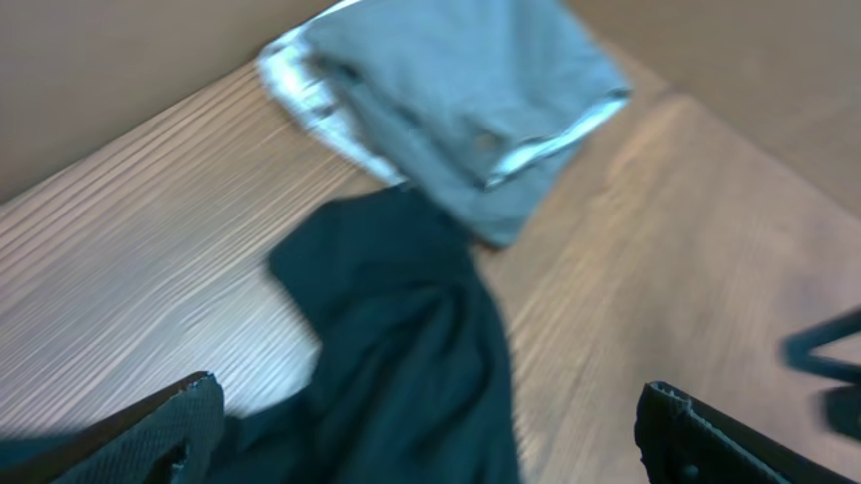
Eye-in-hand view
Ignoring sideways offset, the dark fabric located at [398, 416] is ahead of the fingertips along the gripper's pointing direction by 163 millimeters.
Seen from the wrist camera, the dark fabric located at [398, 416] is offset from the fingertips by 24 millimeters left.
The end-effector-frame vertical offset from the gripper line to the dark fabric located at [398, 416] comes out to 185 millimeters down.
